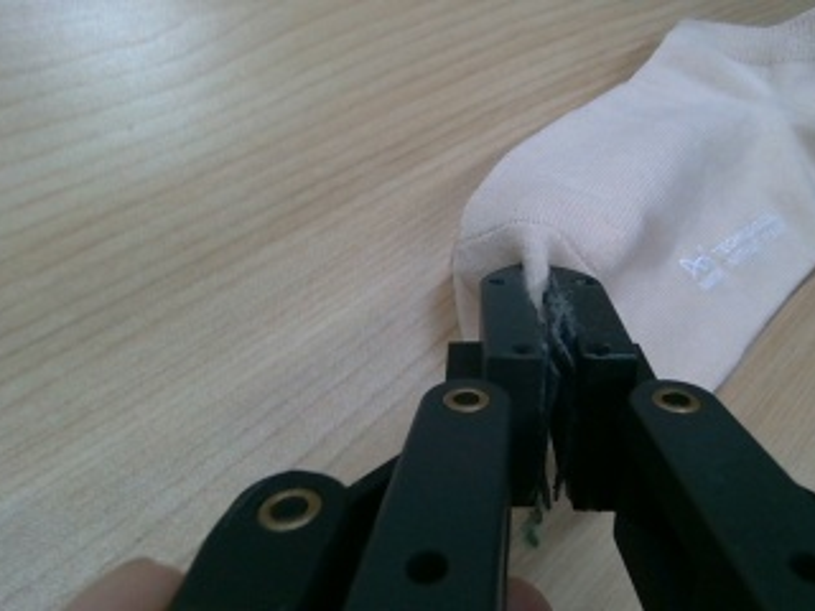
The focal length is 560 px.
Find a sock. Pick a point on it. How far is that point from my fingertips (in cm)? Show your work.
Where the fingertips would meet: at (528, 342), depth ≈ 11.4 cm
Sock: at (696, 184), depth ≈ 14.7 cm
Ahead = object depth - fingertip depth = 14.7 - 11.4 = 3.3 cm
Right of the fingertips ≈ 4.7 cm
Down from the fingertips ≈ -4.0 cm
Total distance = √(ahead² + right² + down²) = √(3.3² + 4.7² + (-4.0)²) = 7.0 cm
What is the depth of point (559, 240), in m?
0.11
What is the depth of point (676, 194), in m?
0.14
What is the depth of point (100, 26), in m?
0.15
